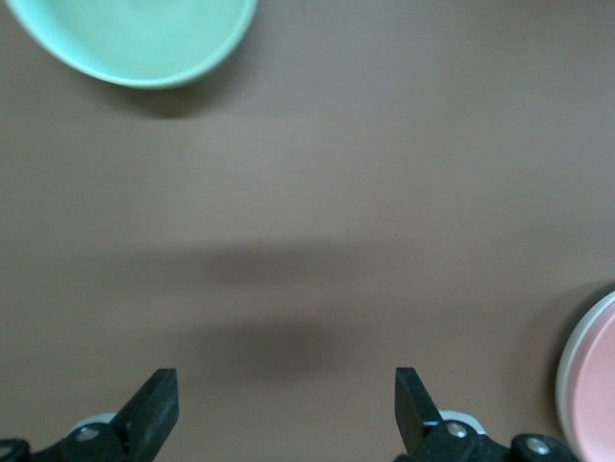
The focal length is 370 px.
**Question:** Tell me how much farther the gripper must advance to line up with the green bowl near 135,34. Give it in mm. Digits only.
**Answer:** 100

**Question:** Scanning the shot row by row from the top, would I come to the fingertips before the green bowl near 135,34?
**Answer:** no

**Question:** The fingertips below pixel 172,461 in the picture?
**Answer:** no

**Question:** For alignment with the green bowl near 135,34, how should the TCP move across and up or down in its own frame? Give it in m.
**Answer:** 0.108 left and 0.189 up

